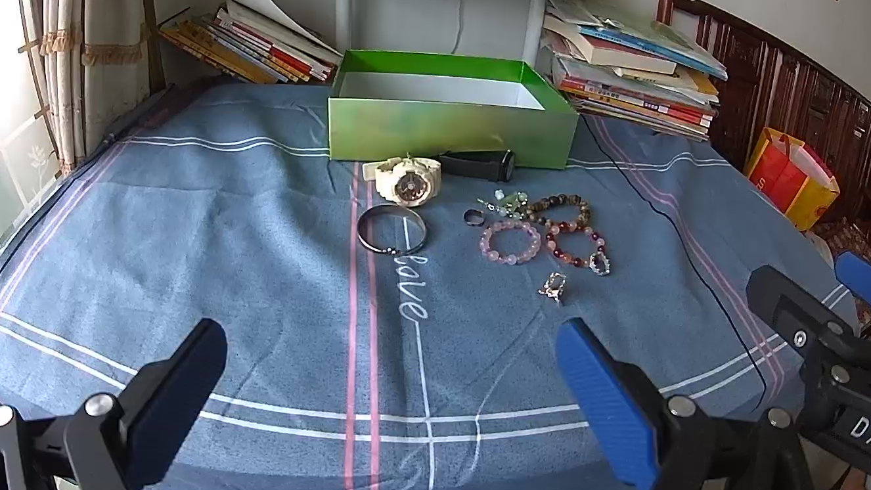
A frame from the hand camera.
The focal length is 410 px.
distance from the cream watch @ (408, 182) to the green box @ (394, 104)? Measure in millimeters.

87 mm.

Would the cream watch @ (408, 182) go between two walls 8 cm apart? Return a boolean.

True

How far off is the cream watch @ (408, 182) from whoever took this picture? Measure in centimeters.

36 cm.

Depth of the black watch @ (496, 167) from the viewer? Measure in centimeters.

40 cm.

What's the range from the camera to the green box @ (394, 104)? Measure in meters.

0.40 m.

